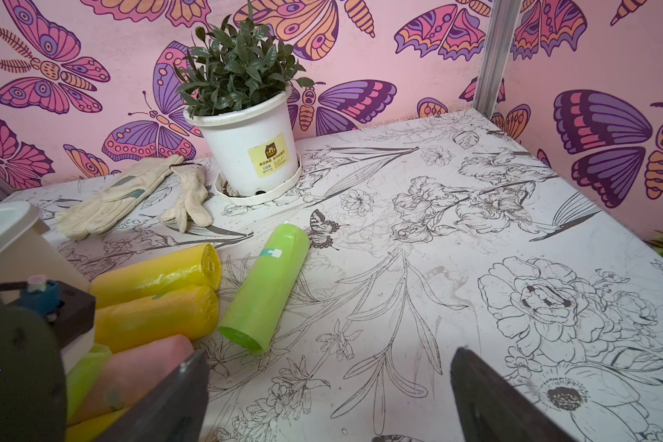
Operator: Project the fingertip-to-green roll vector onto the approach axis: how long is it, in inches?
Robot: Approximately 5.5 inches
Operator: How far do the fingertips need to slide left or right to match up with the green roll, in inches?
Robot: Left: 2.6 inches
